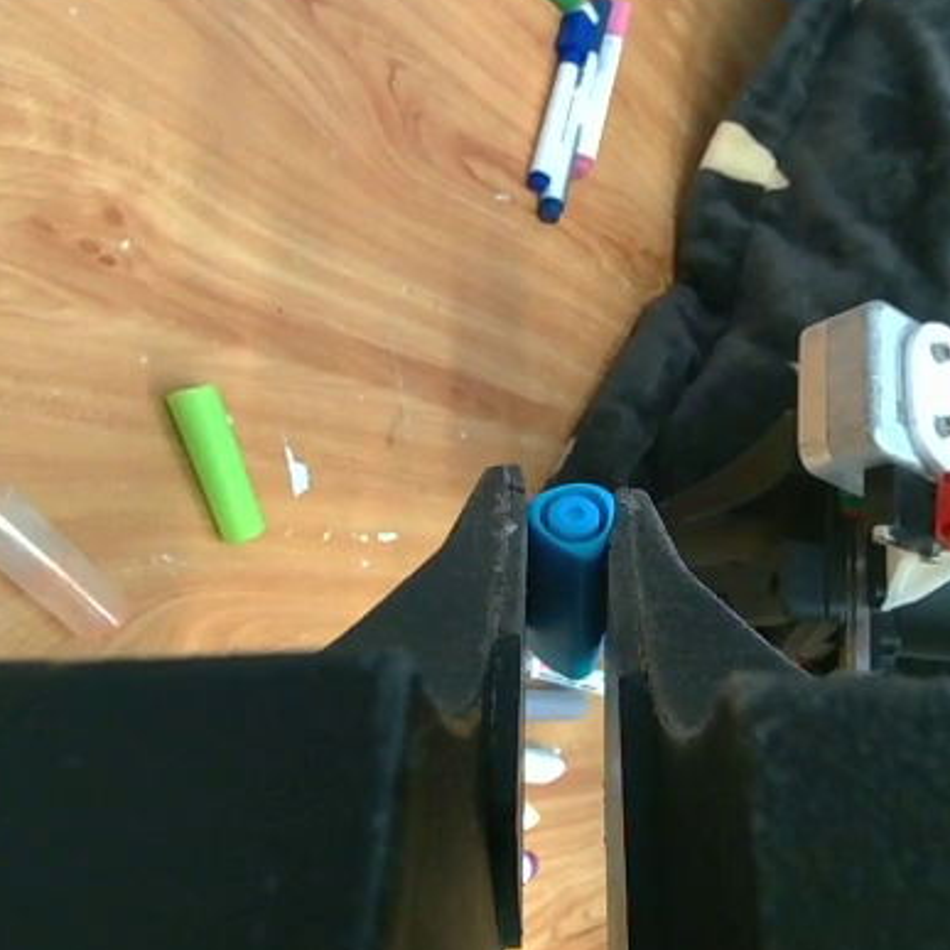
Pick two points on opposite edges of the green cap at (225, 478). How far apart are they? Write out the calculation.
True size: about 4.1 cm
Edge pixels: (188, 388), (250, 538)
Size in the image = sqrt((250 - 188)^2 + (538 - 388)^2) = 162 px
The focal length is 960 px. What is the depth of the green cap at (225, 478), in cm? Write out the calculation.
Distance from the camera = focal length * true size / size in the image = 960 * 4.1 / 162 = 24.3 cm
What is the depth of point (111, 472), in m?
0.22
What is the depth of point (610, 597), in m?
0.10
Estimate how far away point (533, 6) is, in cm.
42.9
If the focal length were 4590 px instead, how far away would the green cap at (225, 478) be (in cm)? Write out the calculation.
Distance from the camera = focal length * true size / size in the image = 4590 * 4.1 / 162 = 116.2 cm
